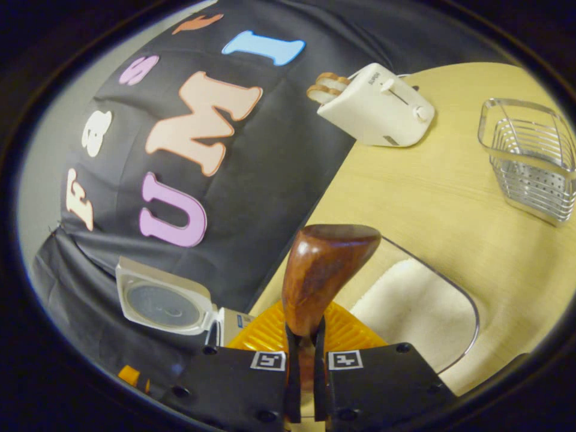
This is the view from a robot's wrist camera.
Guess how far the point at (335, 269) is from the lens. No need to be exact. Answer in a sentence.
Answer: The camera depth at the point at (335, 269) is 7 cm.
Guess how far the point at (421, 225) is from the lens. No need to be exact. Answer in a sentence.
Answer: The camera depth at the point at (421, 225) is 22 cm.
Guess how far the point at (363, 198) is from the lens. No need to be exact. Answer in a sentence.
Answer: The camera depth at the point at (363, 198) is 37 cm.
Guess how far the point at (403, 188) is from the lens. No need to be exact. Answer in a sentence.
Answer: The camera depth at the point at (403, 188) is 28 cm.
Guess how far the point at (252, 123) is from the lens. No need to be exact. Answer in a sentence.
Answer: The camera depth at the point at (252, 123) is 51 cm.
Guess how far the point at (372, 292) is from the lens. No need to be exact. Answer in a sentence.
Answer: The camera depth at the point at (372, 292) is 23 cm.
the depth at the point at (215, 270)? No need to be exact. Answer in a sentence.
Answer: The point at (215, 270) is at a depth of 70 cm.
